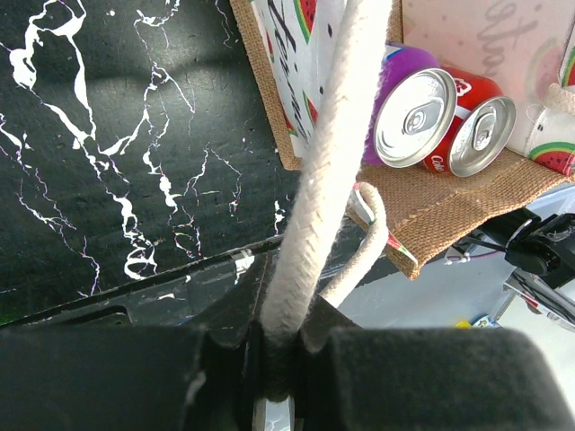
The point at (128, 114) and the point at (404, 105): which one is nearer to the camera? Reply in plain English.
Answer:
Measured from the camera, the closer of the point at (128, 114) and the point at (404, 105) is the point at (404, 105).
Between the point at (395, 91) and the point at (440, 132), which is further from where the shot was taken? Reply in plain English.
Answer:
When the point at (440, 132) and the point at (395, 91) are compared by camera distance, the farther is the point at (440, 132).
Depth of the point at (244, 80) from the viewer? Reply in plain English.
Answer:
The z-distance from the camera to the point at (244, 80) is 252mm.
